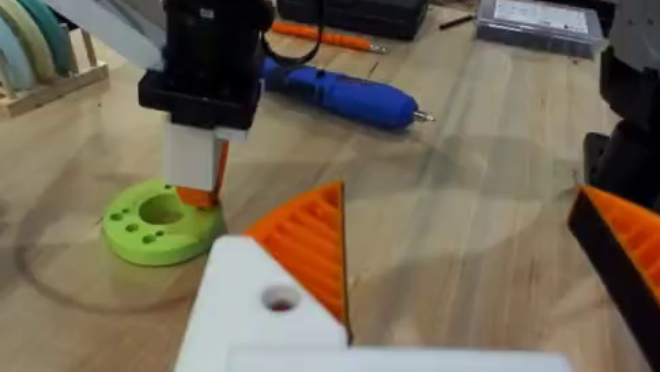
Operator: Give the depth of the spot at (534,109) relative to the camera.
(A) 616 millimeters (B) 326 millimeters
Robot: (A)
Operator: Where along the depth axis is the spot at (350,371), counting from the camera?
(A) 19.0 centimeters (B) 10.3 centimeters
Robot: (B)
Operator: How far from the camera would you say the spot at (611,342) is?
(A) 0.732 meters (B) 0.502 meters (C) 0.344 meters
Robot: (C)
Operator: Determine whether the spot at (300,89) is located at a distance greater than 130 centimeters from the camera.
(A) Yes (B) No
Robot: (B)
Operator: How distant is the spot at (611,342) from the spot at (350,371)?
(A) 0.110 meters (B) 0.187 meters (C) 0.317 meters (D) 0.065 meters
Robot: (C)
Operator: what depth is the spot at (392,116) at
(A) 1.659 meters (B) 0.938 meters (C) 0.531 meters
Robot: (C)
